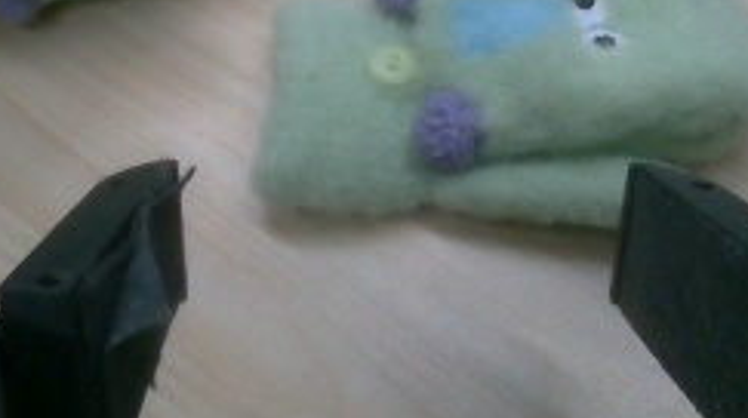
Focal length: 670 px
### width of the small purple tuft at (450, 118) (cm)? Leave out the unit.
1.4

